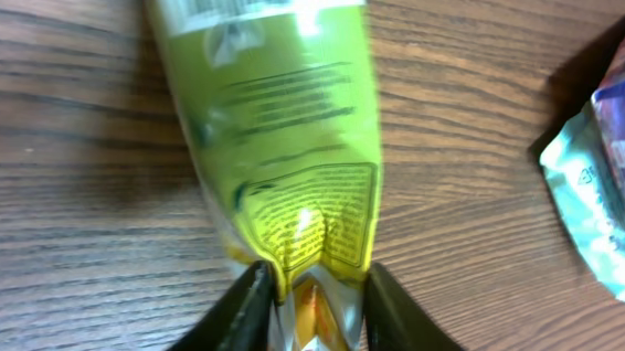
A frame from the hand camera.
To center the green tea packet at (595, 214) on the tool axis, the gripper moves 7 inches to the right and 2 inches down.
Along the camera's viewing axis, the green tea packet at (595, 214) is 9 inches out.
